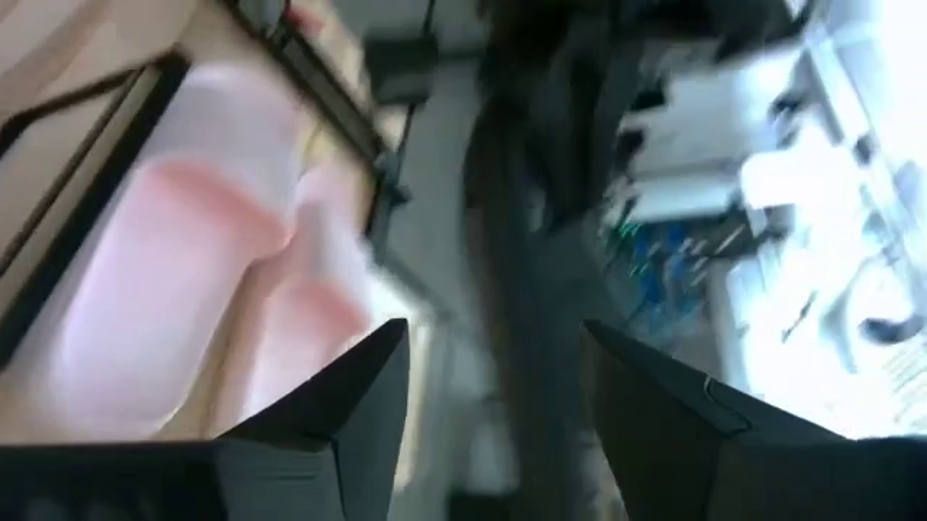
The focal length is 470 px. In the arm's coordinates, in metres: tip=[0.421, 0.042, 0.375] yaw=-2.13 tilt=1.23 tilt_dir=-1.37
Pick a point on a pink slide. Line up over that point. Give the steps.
Pink slide: at (197, 219)
Where the gripper would land: (31, 376)
Offset right in the picture: about 0.055 m
Offset up in the picture: about 0.096 m
Picture right, in the arm's axes = (cos(yaw), sin(yaw)) = (cos(-2.13), sin(-2.13)) = (-0.531, -0.848)
Picture up, in the arm's axes = (-sin(yaw), cos(yaw)) = (0.848, -0.531)
Move = offset right * picture right + offset up * picture up = 0.055 * (-0.531, -0.848) + 0.096 * (0.848, -0.531) = (0.052, -0.098) m
New position = tip + move = (0.421, 0.042) + (0.052, -0.098) = (0.473, -0.056) m
Distance to move = sqrt(0.052^2 + (-0.098)^2) = 0.111 m
Lined up to begin with (within 0.02 m)? 0.111 >= 0.02, so no
